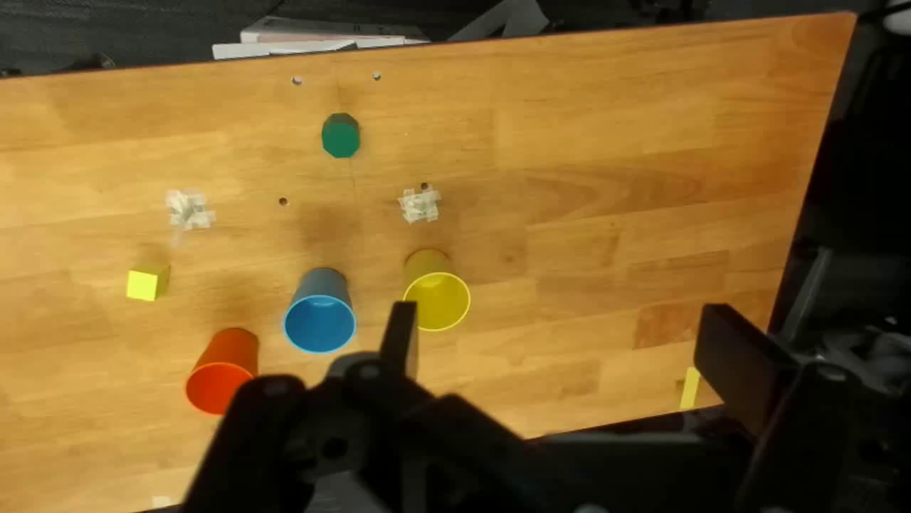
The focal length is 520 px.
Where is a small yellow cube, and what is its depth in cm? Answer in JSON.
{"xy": [148, 283], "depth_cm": 57.2}
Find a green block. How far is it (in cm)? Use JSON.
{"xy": [341, 139], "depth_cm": 52.8}
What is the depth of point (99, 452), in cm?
69.9
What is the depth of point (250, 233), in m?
0.597
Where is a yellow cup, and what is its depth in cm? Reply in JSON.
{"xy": [440, 299], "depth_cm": 63.3}
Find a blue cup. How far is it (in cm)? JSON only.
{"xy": [319, 323], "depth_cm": 62.1}
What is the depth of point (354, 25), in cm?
117.1
